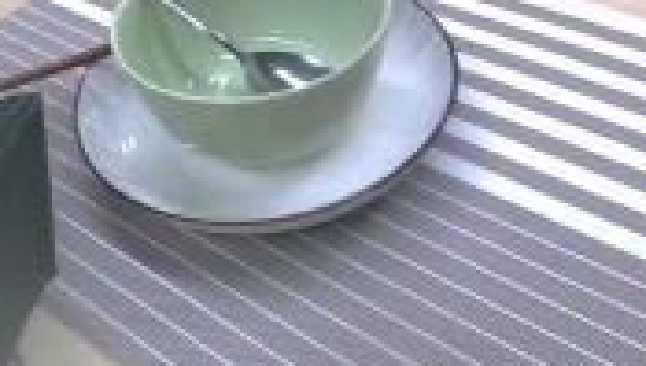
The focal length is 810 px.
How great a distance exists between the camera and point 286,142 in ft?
1.090

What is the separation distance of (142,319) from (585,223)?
0.185m

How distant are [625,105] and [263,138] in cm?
17.7

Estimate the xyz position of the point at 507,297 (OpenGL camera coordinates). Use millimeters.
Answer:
(70, -43, -320)

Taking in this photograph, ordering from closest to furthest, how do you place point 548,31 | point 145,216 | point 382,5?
point 382,5, point 145,216, point 548,31

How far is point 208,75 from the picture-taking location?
38.9cm

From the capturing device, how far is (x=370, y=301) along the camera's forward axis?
32.4 cm

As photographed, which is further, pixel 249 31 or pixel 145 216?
pixel 249 31

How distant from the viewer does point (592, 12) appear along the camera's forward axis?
1.414 ft

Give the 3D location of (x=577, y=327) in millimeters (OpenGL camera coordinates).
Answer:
(93, -52, -309)

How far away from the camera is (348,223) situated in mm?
350

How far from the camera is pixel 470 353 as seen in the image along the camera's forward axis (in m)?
0.306

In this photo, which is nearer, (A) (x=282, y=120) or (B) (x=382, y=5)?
(A) (x=282, y=120)

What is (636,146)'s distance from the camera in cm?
36.6

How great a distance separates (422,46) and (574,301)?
0.142 metres

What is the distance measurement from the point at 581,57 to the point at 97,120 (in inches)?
9.56

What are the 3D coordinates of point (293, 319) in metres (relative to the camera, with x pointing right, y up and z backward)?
(-0.012, -0.052, -0.321)

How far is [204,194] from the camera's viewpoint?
358 mm

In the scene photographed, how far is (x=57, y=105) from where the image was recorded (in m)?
0.421

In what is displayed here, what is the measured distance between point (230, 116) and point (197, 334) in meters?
0.087

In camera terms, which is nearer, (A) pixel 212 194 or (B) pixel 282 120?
(B) pixel 282 120

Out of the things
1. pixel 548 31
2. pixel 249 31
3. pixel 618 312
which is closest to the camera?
pixel 618 312

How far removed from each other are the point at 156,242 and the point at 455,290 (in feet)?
0.422
